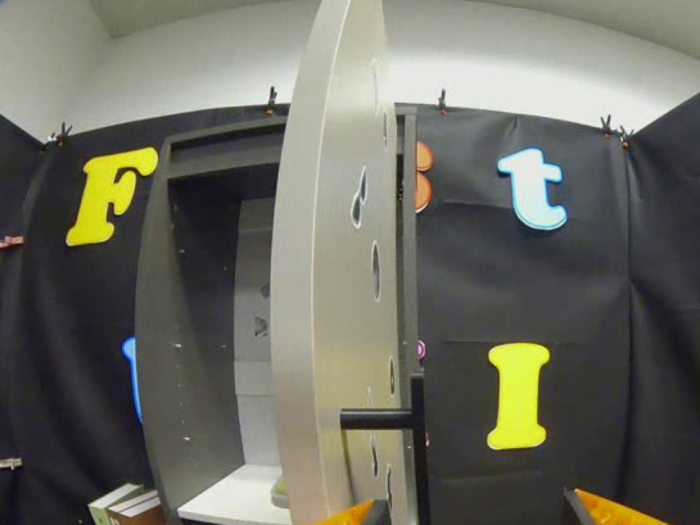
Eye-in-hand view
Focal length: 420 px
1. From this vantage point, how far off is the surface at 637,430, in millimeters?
1048 mm
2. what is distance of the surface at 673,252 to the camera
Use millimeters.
1105 mm
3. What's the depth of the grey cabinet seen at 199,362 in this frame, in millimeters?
692 mm
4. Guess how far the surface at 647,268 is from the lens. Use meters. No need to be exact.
1.22 m
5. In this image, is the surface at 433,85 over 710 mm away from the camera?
yes
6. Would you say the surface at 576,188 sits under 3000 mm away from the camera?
yes
